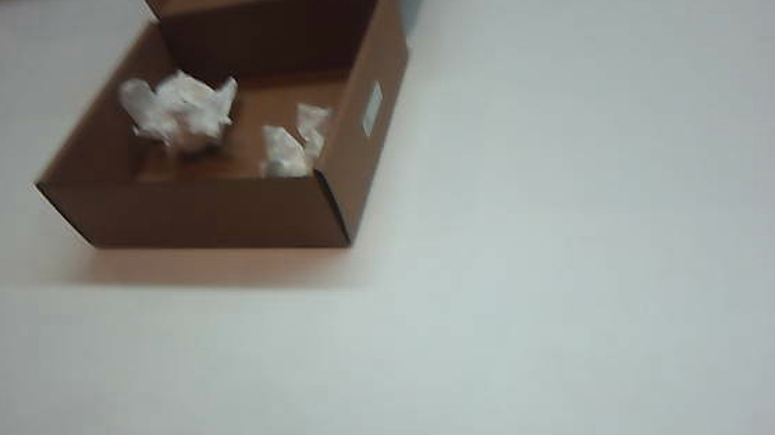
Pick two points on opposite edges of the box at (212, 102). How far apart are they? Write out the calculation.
Real size: about 22.0 cm
Edges: (92, 102), (394, 102)
Size in the image = 394 - 92 = 302 px
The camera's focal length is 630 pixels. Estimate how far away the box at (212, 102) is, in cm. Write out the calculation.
Depth = focal length * real size / size in the image = 630 * 22.0 / 302 = 45.9 cm
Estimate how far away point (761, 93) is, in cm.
36.6
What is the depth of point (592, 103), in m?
0.400
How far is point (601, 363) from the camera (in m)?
0.296
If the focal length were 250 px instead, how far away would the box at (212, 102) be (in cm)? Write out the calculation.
Depth = focal length * real size / size in the image = 250 * 22.0 / 302 = 18.2 cm
